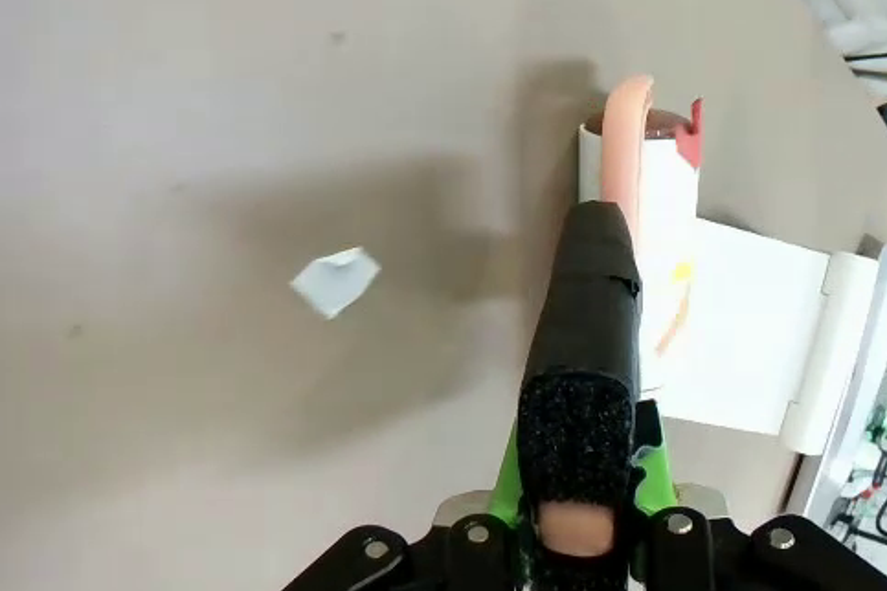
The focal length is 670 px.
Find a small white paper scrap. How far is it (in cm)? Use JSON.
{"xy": [336, 283], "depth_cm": 18.2}
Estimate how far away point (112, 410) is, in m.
0.137
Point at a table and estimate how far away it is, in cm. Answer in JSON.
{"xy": [219, 26], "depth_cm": 13.9}
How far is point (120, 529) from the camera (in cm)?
14.1
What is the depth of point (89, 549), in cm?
13.4
